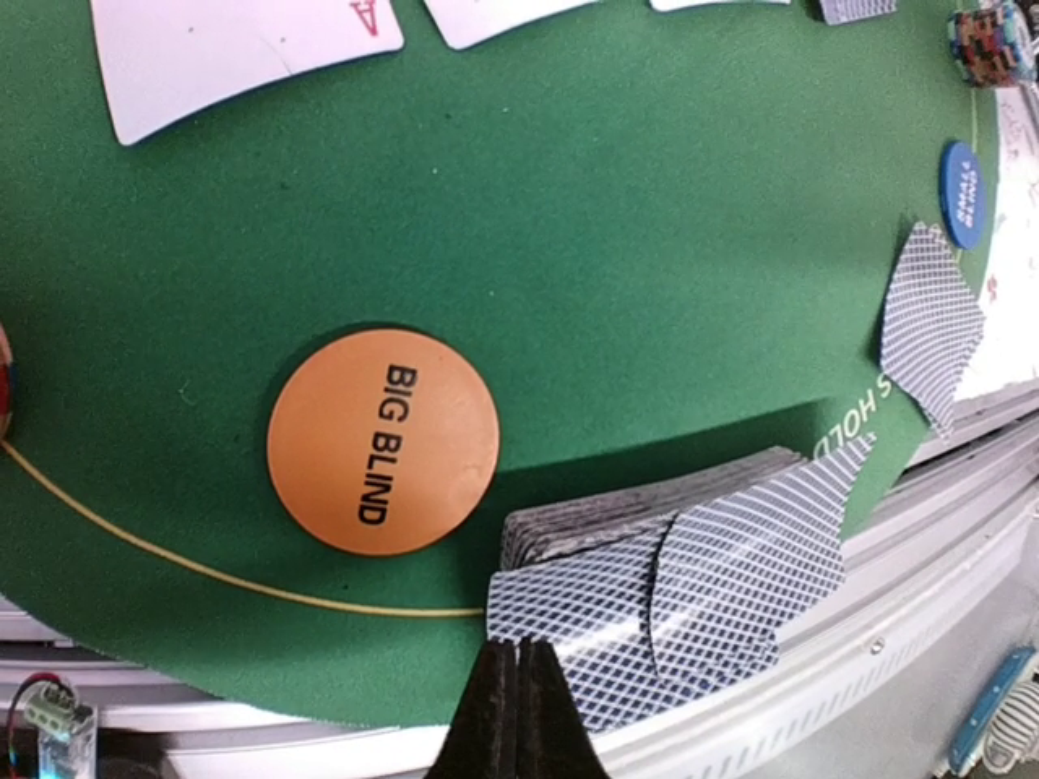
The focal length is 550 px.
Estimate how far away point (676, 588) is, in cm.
12.3
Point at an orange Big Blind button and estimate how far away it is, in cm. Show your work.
Location: (383, 422)
Opposite edges: (301, 525), (465, 360)
Apparent size = √((465 − 301)² + (525 − 360)²) = 233 px
Actual size ≈ 4.9 cm
Distance from the camera = focal length × actual size / apparent size = 550 × 4.9 / 233 = 11.6 cm
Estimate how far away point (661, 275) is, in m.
0.13
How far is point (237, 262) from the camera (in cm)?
9.6
